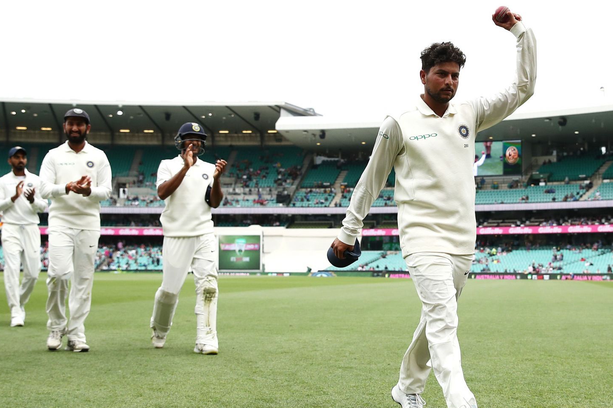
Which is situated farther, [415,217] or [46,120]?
[46,120]

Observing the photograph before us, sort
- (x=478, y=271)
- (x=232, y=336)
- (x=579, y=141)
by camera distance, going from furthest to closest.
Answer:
(x=579, y=141), (x=478, y=271), (x=232, y=336)

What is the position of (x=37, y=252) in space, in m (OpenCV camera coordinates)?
(-4.18, 0.75, 10.52)

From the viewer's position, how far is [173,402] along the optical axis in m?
4.42

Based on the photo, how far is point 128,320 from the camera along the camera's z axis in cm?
1101

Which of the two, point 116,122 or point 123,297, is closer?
point 123,297

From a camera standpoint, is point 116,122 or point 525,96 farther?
point 116,122

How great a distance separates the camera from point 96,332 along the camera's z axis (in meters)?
9.14

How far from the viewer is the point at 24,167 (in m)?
10.2

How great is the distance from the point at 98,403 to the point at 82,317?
116 inches

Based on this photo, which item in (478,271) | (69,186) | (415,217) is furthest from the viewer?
(478,271)

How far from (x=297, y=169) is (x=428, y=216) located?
60509 mm

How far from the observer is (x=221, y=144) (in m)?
66.4

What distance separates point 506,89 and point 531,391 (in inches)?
86.7

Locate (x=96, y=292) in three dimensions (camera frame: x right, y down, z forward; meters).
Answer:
(-6.13, 2.58, 19.74)

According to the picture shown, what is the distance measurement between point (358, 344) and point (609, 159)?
5468cm

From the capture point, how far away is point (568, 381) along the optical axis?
5.26 metres

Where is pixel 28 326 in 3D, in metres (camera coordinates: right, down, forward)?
(-4.05, 1.78, 9.86)

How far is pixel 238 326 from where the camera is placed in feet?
32.8

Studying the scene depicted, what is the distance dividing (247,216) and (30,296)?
145ft

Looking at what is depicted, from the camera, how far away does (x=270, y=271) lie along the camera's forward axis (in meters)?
50.4

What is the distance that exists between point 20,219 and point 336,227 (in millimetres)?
47932

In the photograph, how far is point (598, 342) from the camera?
8046mm
